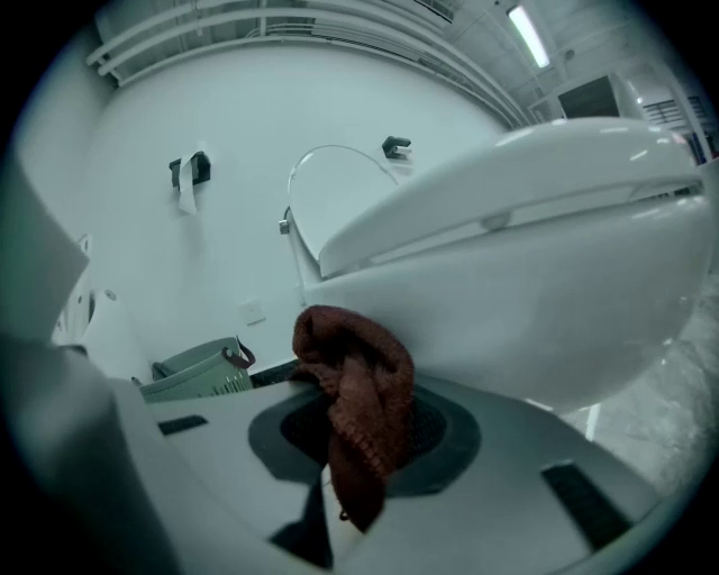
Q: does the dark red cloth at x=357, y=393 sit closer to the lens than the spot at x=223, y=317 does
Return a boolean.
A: True
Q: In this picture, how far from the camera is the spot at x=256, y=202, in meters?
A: Approx. 0.640 meters.
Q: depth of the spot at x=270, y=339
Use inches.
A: Approx. 26.3 inches.
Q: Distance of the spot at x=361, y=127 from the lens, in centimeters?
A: Approx. 83.2 centimeters.
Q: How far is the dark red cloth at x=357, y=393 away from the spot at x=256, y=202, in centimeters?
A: Approx. 85.6 centimeters.
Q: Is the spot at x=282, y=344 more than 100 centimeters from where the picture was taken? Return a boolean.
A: False
